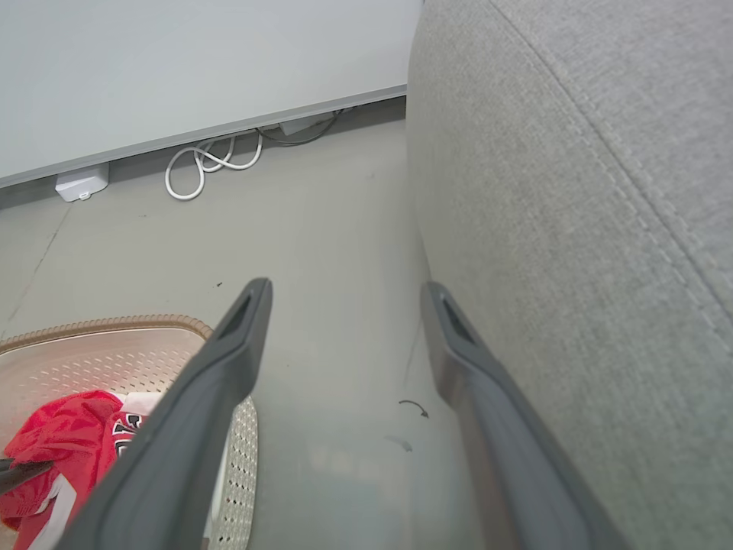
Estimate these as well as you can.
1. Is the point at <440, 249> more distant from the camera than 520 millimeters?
No.
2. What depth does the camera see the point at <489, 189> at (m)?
0.187 meters.
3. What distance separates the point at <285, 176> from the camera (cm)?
66.4 centimeters.
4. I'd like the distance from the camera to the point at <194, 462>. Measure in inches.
2.4 inches.
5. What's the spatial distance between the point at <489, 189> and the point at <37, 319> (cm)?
68.4 centimeters.
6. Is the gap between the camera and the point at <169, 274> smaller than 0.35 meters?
No.
